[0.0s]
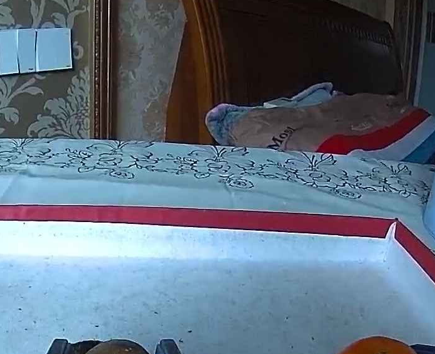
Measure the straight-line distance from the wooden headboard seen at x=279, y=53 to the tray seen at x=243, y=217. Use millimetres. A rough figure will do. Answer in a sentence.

The distance is about 1230 millimetres.

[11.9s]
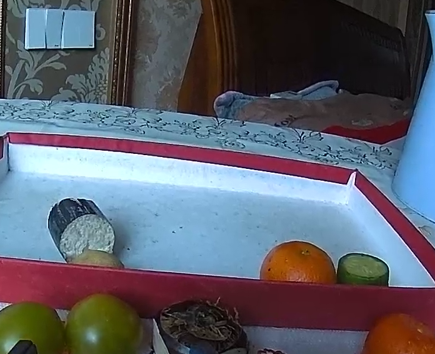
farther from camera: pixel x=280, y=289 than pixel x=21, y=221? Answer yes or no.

No

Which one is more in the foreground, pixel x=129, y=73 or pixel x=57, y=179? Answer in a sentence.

Pixel x=57, y=179 is in front.

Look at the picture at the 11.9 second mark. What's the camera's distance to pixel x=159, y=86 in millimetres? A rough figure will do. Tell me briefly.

1293 millimetres.

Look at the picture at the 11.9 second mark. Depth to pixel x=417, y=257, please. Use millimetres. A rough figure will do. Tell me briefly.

Depth: 309 millimetres.

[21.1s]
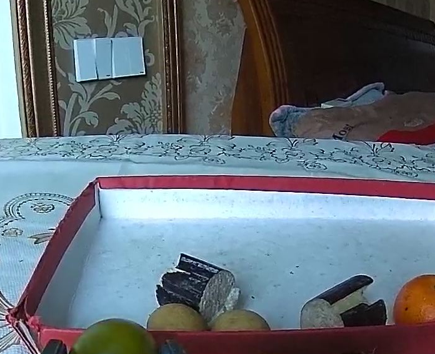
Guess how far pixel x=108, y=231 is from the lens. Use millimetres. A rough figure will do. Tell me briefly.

345 millimetres or so.

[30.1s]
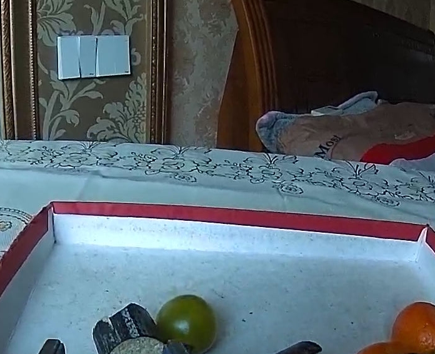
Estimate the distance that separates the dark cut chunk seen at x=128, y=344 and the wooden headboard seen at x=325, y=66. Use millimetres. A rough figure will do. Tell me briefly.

Approximately 1397 millimetres.

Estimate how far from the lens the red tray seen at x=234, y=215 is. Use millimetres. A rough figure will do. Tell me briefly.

About 355 millimetres.

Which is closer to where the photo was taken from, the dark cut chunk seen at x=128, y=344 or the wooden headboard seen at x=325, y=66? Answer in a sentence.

The nearer one is the dark cut chunk.

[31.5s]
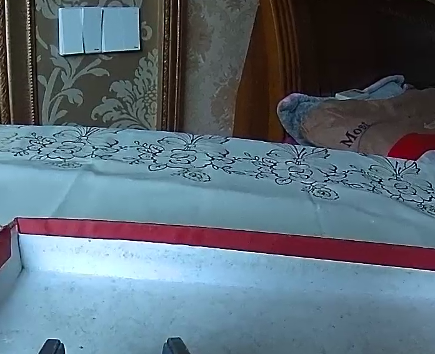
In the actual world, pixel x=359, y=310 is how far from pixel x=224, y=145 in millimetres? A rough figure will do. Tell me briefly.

About 299 millimetres apart.

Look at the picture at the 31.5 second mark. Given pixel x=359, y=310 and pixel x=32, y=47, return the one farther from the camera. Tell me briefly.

Pixel x=32, y=47, by depth.

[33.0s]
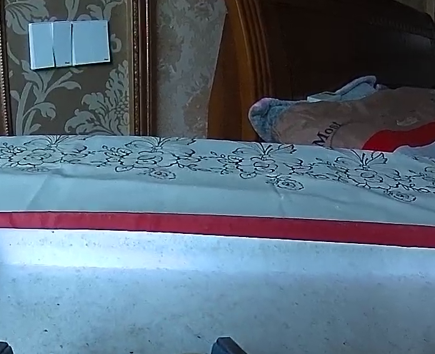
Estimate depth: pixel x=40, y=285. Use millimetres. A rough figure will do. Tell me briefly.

Maybe 245 millimetres.

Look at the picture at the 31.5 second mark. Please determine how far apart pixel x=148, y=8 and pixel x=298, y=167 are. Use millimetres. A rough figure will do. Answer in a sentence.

The distance is about 576 millimetres.

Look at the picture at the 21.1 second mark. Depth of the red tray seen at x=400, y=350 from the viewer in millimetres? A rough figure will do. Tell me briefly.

Approximately 207 millimetres.

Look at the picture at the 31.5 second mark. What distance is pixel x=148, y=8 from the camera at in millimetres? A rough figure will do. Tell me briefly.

Somewhere near 908 millimetres.

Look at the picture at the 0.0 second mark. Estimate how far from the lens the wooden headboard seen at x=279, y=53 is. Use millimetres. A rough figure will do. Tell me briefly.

1455 millimetres.

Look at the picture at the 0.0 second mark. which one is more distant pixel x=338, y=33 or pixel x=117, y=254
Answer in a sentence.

Pixel x=338, y=33 lies farther out.

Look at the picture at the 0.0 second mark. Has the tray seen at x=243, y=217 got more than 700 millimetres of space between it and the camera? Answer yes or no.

No

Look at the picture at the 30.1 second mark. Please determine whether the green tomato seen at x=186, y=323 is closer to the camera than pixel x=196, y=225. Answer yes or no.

Yes

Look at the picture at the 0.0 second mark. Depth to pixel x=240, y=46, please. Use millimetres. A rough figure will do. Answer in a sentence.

I'd say 1274 millimetres.

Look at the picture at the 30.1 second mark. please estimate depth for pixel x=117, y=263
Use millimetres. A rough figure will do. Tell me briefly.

Depth: 326 millimetres.

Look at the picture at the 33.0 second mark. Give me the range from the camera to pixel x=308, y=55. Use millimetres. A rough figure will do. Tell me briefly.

Depth: 1328 millimetres.

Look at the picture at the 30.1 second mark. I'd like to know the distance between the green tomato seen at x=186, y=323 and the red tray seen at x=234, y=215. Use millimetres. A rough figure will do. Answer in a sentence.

The distance is about 132 millimetres.

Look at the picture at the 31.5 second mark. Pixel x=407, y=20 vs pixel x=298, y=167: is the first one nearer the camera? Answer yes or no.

No

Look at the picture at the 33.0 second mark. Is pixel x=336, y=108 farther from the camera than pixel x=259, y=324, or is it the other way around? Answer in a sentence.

Pixel x=336, y=108 lies farther out.

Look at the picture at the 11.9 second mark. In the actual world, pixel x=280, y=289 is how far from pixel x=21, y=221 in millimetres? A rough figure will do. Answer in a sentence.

My estimate is 179 millimetres.

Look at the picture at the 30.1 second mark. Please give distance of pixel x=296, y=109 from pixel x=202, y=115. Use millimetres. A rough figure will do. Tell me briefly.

About 282 millimetres.

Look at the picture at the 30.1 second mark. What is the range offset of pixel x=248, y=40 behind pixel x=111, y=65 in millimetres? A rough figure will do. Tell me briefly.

Something like 235 millimetres.

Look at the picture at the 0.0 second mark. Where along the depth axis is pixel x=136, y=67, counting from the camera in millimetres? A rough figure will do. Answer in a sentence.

Its depth is about 1148 millimetres.

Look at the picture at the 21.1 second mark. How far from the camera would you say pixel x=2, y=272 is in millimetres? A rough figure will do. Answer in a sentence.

It's 284 millimetres away.

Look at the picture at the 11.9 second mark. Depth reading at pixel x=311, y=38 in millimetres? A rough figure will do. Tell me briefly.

Estimated at 1664 millimetres.

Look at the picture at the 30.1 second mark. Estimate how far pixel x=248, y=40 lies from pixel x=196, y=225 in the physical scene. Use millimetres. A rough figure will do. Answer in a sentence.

They're about 952 millimetres apart.

